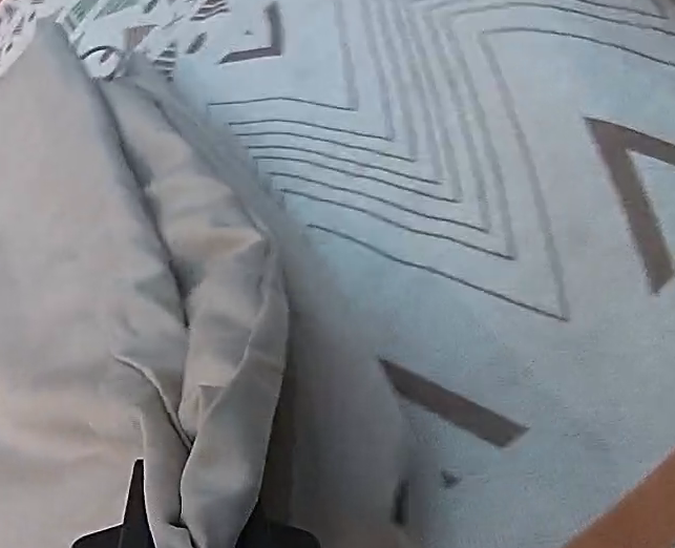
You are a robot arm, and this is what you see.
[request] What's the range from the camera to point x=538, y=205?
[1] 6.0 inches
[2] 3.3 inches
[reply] [1] 6.0 inches
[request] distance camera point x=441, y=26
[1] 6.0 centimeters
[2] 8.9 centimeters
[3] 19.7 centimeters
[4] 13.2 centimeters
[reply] [3] 19.7 centimeters
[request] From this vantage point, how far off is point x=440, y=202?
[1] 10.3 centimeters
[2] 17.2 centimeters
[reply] [2] 17.2 centimeters
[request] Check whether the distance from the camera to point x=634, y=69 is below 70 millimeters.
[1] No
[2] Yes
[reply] [1] No
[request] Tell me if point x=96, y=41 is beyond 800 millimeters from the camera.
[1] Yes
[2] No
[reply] [2] No
